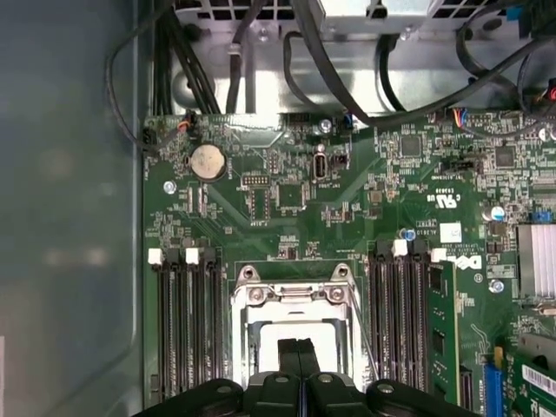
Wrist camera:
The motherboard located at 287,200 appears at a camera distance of 20.7 cm.
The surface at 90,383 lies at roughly 14.9 cm from the camera.
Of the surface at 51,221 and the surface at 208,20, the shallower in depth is the surface at 51,221.
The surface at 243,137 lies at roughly 20.9 cm from the camera.
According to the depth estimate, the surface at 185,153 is 20.8 cm from the camera.
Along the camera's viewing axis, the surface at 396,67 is 22.5 cm out.
